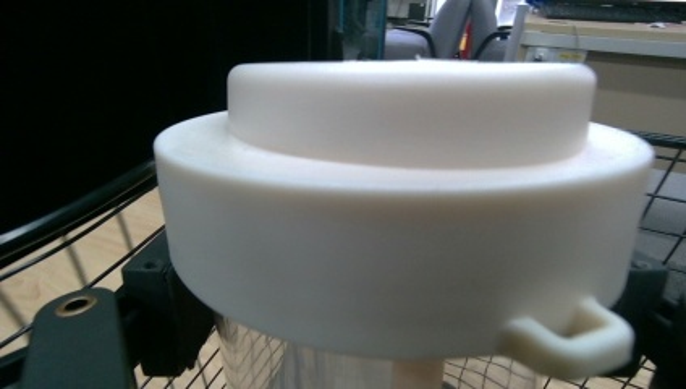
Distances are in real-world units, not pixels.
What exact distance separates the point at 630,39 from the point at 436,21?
84.90 inches

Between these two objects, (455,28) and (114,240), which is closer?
(114,240)

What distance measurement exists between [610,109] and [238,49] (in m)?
1.265

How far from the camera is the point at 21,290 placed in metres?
0.272

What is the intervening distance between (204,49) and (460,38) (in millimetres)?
2658

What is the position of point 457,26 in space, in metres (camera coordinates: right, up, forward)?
(1.005, 1.465, 3.065)

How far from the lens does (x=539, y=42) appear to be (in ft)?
3.744

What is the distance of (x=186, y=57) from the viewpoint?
1.171 meters

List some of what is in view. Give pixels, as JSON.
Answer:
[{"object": "white-lidded bottle", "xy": [405, 211]}]

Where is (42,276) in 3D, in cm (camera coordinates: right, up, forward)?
(-24.4, -6.7, 28.4)

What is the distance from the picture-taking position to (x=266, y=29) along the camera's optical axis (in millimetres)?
1142

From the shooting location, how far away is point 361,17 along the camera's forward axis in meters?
1.439

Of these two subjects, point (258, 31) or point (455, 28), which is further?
point (455, 28)

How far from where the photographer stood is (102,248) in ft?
1.060

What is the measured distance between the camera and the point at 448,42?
310.1 centimetres

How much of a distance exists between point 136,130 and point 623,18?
173.6cm

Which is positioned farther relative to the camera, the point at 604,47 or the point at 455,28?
the point at 455,28

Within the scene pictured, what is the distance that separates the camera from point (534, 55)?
3.814ft
